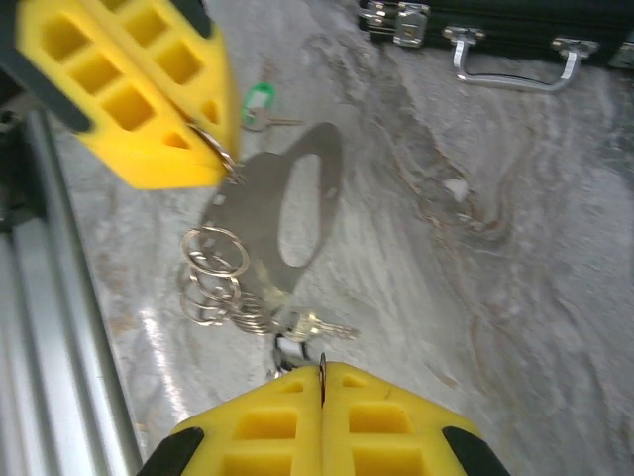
Would the tool's pointing direction hit within 0.03 m of the silver key at 261,119? True or false?
False

Along the gripper's forward direction, how far do the fingertips have left to the silver key at 261,119?
0.301 m

